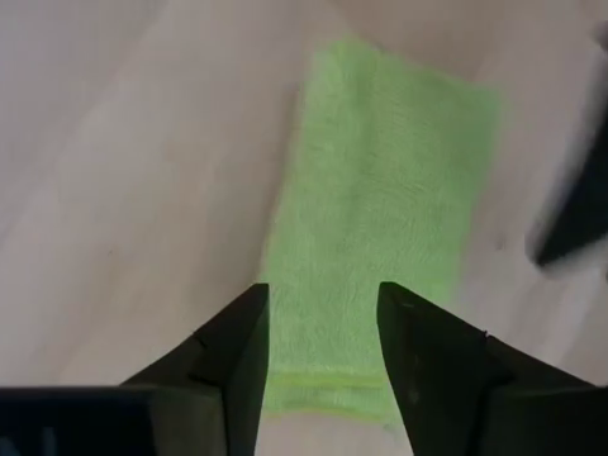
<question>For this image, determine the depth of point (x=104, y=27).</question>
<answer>6.6in</answer>
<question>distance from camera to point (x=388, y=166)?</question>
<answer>8.1in</answer>
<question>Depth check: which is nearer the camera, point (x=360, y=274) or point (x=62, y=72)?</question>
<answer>Point (x=62, y=72)</answer>
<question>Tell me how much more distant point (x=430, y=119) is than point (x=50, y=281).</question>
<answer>2.1in</answer>
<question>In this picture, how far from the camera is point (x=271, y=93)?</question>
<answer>7.5in</answer>
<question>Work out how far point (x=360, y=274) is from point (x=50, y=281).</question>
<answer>5.4in</answer>
